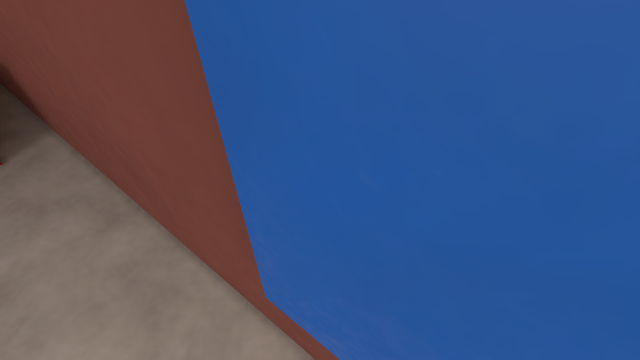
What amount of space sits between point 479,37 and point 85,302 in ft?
5.43

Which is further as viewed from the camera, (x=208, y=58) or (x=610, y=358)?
(x=208, y=58)

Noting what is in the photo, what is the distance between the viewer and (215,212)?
2.748 feet

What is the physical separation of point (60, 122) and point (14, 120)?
0.84 metres

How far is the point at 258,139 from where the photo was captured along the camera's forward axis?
0.887 ft

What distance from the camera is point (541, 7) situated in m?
0.10

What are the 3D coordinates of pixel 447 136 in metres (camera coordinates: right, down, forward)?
(0.063, -0.022, 0.154)

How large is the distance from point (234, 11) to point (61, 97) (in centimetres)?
142.8

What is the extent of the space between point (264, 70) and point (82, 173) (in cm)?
205.0

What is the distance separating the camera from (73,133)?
1579 mm

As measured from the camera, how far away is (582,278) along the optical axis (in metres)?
0.15

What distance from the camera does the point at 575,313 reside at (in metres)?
0.17

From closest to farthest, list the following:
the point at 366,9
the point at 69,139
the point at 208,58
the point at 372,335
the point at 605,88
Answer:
the point at 605,88, the point at 366,9, the point at 208,58, the point at 372,335, the point at 69,139

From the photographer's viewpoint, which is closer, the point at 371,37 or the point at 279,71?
the point at 371,37

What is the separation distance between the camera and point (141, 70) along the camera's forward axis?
0.59 metres

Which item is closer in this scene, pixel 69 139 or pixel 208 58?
pixel 208 58

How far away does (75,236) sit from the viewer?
1495mm

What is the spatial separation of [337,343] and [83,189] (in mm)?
1802

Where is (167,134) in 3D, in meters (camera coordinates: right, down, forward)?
(-0.349, -0.104, 0.710)

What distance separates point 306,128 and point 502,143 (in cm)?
12.4

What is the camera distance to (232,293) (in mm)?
1321

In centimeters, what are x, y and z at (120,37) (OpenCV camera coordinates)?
(-36.1, -25.8, 56.1)

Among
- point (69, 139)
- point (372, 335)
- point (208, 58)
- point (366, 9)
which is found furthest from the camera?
point (69, 139)
